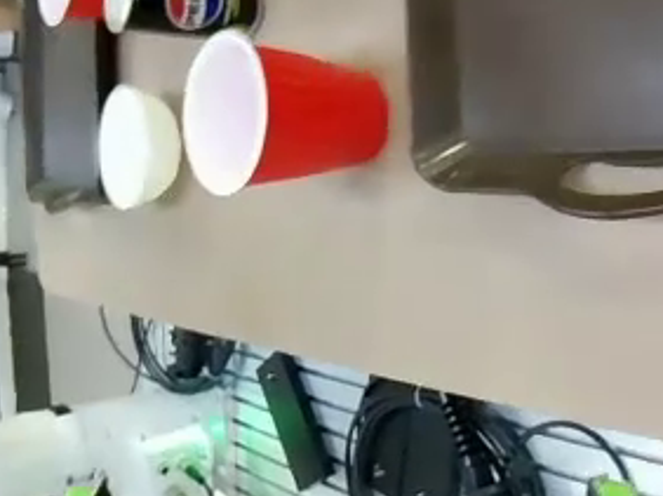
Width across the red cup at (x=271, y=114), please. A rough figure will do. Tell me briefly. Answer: In reality, the red cup at (x=271, y=114) is 0.08 metres wide.
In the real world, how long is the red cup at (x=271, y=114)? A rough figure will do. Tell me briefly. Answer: Taking its longest dimension, the red cup at (x=271, y=114) measures about 0.13 metres.
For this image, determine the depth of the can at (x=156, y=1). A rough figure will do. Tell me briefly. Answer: The can at (x=156, y=1) lies at roughly 0.60 metres from the camera.
